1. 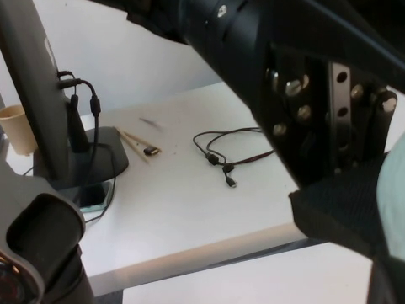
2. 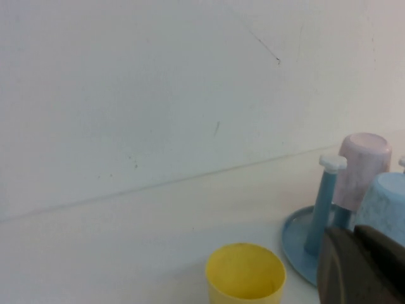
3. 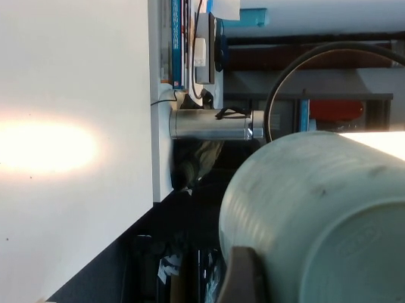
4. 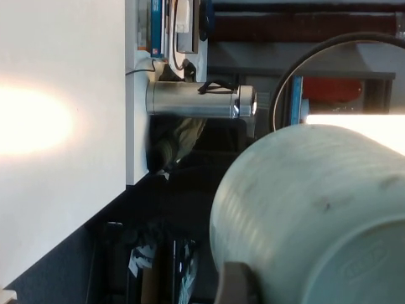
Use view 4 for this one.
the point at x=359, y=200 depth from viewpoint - 10 centimeters
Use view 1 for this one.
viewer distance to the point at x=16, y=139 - 107 centimeters
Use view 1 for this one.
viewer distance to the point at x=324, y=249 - 61 centimeters
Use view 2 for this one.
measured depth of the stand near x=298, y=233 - 55 centimeters
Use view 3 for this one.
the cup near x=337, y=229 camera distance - 10 centimeters
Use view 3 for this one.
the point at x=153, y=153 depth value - 112 centimeters
